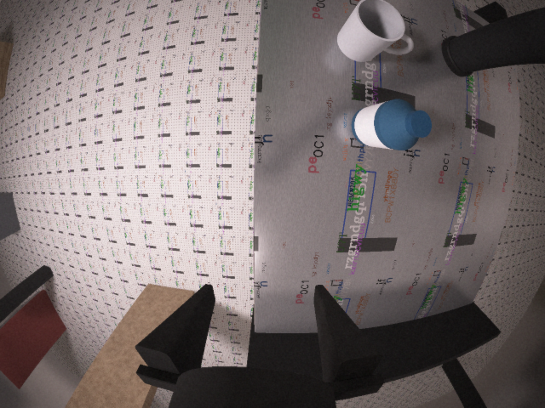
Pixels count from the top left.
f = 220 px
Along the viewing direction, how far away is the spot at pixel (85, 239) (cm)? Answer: 118.6 cm
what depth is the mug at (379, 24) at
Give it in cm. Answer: 23.2 cm
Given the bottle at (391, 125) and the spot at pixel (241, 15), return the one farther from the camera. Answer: the spot at pixel (241, 15)
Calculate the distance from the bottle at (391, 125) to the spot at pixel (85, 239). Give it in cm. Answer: 182.0 cm
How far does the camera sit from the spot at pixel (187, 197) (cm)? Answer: 109.0 cm
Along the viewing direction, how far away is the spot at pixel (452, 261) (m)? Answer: 0.405 m
